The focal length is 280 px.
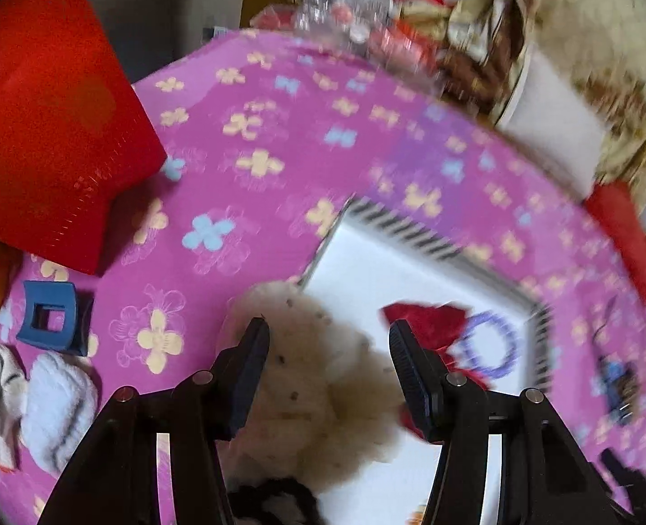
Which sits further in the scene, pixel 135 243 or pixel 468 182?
pixel 468 182

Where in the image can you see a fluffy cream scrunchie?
[314, 384]

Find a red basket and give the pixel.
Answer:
[48,113]

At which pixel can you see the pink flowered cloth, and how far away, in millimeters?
(264, 135), 283 millimeters

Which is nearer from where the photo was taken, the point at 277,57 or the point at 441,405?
the point at 441,405

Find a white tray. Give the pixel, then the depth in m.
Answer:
[364,263], 0.224 m

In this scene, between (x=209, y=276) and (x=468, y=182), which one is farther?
(x=468, y=182)

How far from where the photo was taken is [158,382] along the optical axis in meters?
0.146

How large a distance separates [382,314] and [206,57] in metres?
0.455

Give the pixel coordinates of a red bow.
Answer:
(423,321)

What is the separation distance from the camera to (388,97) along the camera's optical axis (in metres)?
0.412

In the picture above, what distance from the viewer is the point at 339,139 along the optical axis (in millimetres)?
309

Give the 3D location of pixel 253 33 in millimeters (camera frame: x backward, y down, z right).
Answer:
(-414, -469, -146)

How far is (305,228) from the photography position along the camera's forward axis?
0.233 metres

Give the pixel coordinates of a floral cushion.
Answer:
(571, 55)

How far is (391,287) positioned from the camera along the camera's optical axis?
0.218 metres

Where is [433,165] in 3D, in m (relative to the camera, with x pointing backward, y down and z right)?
(-0.327, -0.127, 0.144)

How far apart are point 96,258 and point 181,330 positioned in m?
0.087

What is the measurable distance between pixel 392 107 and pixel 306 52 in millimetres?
222

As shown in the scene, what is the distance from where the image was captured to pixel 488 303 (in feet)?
0.753

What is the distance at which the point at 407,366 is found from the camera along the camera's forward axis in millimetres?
88

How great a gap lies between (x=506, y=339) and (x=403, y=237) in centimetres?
14.2

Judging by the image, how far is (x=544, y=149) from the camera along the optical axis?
0.546m
